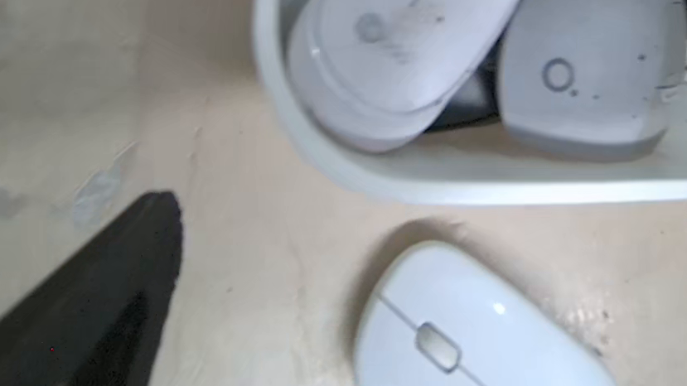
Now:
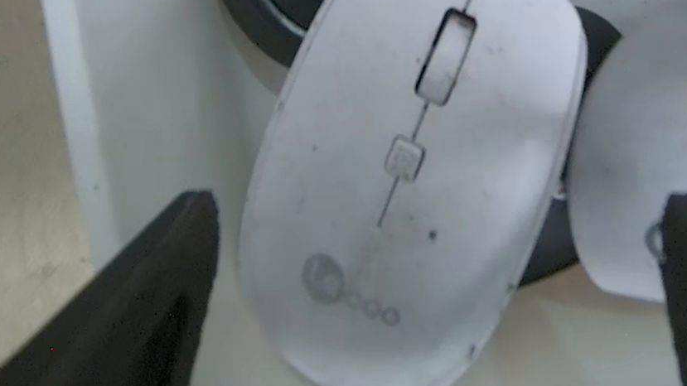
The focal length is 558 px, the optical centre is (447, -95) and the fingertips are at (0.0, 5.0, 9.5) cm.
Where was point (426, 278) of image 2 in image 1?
[429, 42]
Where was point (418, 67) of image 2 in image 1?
out of view
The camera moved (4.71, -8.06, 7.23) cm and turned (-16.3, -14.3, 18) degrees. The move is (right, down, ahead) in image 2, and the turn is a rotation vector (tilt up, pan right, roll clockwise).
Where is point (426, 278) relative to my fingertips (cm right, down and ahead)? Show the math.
Same point in image 1: (429, 42)
Lens distortion: small
With the camera's turn undone = (429, 42) rotated by (16.3, 14.3, -18) degrees = (586, -139)
Disparity in y = -139 - 278 = -417 px
Pixels from centre = -139 - (-95) = -44 px
Depth = (focal length * move down - pixels from centre * move ahead) / disparity = (558 * (-8.06) - (-44) * 7.23) / (-417) = (-4497.48 - (-318.12)) / (-417) = -4179.36 / (-417) = 10.0 cm
Right of the camera ≈ -0.4 cm
Down from the camera ≈ 6.3 cm
From the fingertips = (right, down, depth) - fingertips = (-0.4, 6.3, 10.0) - (0.0, 5.0, 9.5) = (-0.4, 1.3, 0.5) cm
Between the fingers? maybe
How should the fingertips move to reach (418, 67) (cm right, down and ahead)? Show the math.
Same point in image 1: out of view, so can't triangulate
Estimated depth ≈ 11.0 cm
Right of the camera ≈ -0.6 cm
Down from the camera ≈ 3.0 cm
From the fingertips = (right, down, depth) - fingertips = (-0.6, 3.0, 11.0) - (0.0, 5.0, 9.5) = (-0.6, -2.0, 1.5) cm
Between the fingers? no
